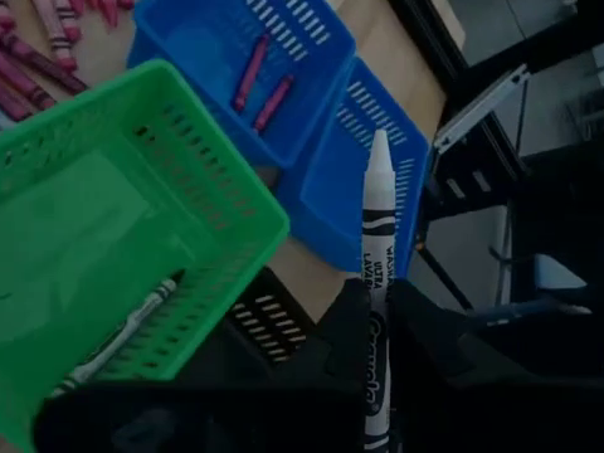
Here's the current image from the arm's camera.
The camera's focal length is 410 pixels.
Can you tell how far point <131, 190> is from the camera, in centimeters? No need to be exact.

24 centimeters

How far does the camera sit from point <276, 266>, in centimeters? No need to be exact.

30 centimeters

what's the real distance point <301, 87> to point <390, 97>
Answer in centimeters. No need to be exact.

8 centimeters

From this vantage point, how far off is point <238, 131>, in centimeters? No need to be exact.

24 centimeters

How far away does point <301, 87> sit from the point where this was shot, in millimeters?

330 millimeters

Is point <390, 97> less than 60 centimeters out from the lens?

yes

